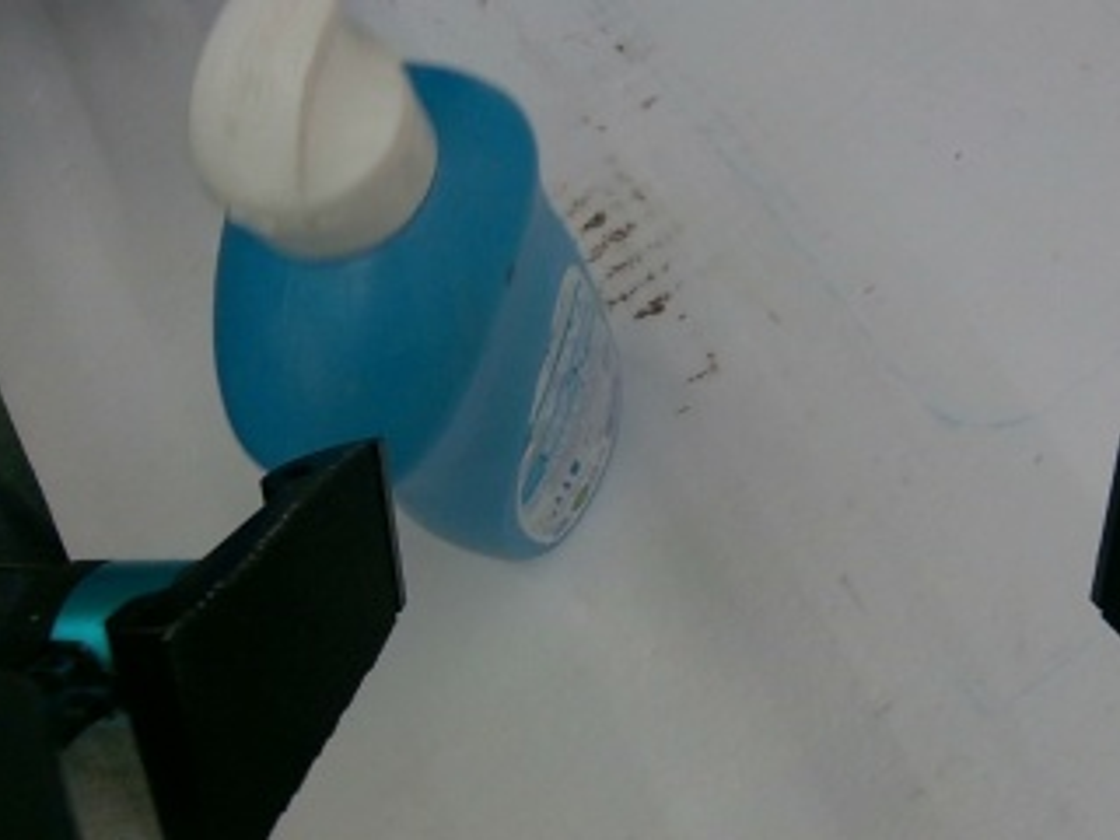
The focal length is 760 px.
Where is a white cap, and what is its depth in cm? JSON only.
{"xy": [313, 131], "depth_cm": 10.2}
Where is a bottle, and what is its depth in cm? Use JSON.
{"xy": [411, 327], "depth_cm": 13.2}
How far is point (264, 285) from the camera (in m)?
0.131
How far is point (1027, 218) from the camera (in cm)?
30.4
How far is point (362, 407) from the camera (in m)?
0.137
